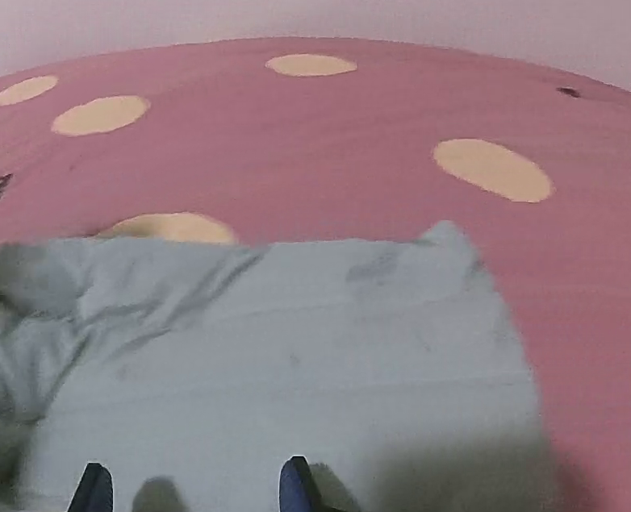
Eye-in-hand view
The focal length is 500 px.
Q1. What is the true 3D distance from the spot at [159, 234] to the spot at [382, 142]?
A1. 8.4 inches.

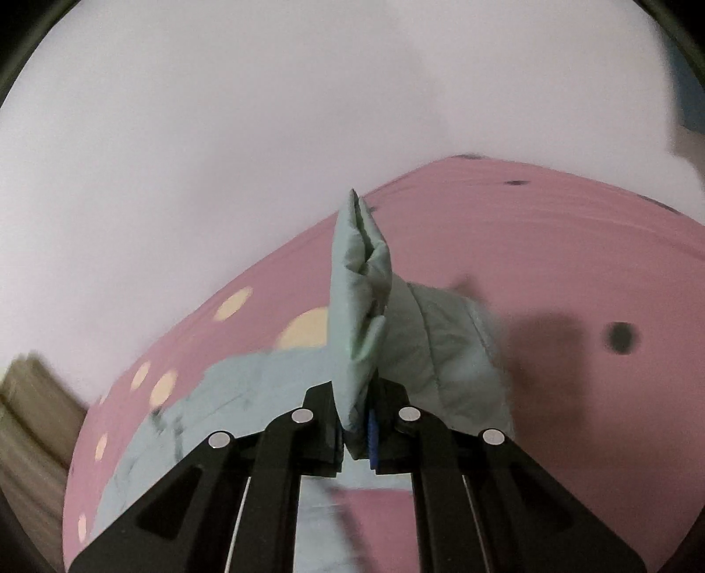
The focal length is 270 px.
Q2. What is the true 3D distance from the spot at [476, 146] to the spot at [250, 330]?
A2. 29.6 inches.

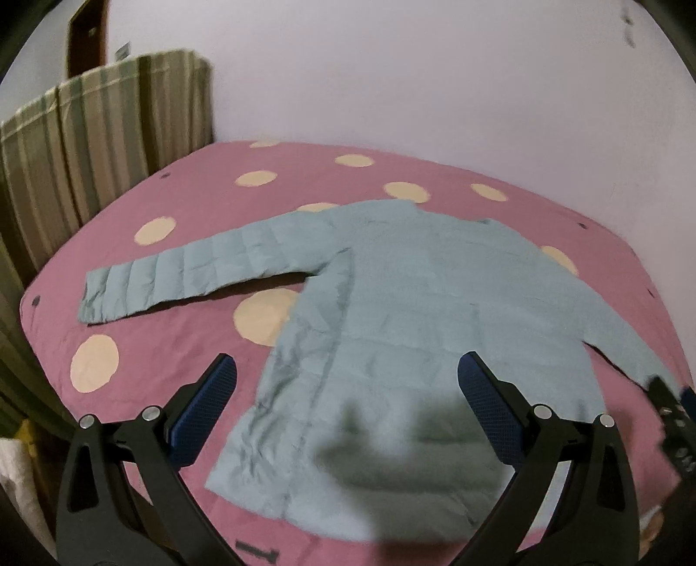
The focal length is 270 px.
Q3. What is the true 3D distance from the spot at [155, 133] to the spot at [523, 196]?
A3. 48.0 inches.

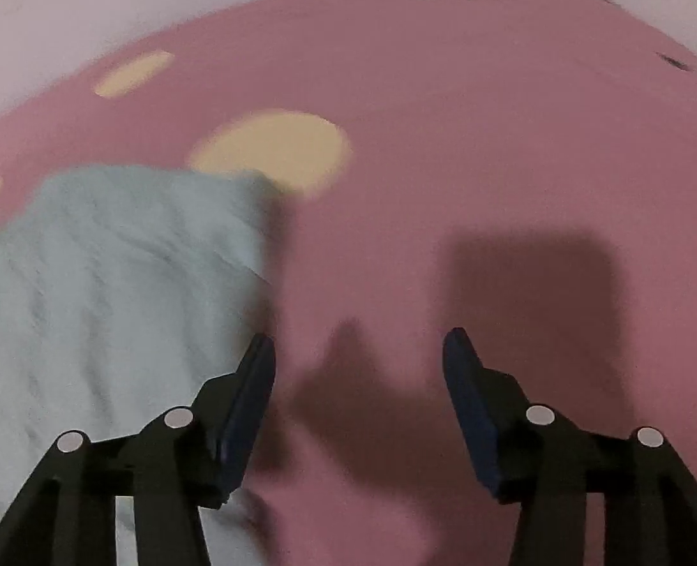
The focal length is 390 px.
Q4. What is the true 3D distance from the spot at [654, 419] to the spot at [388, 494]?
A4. 4.9 inches.

